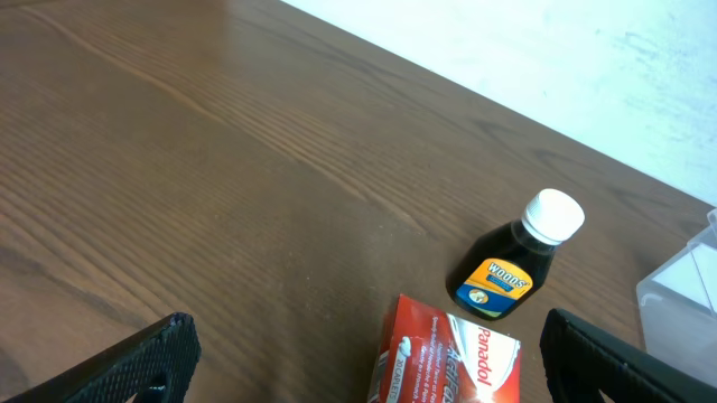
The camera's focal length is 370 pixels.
Query: How far does the hand need to go straight ahead to be even with the bottle?
Result: approximately 5.1 in
Query: How far does the hand need to go straight ahead to be even with the white cap at column 553, row 217?
Result: approximately 4.6 in
Query: How far does the hand need to go straight ahead to be even with the red box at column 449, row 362?
Result: approximately 3.1 in
Query: How far do the fingertips need to slide left or right to match up with the red box?
Result: right 2.1 in
Query: Looking at this frame, should the TCP go left to align with the bottle?
Result: no
Query: teleop check: sideways distance from claw to the white cap at column 553, row 217?
Result: right 4.5 in
Query: How much should the hand move up or down, in its own frame, to line up with the red box?
Result: down 4.2 in
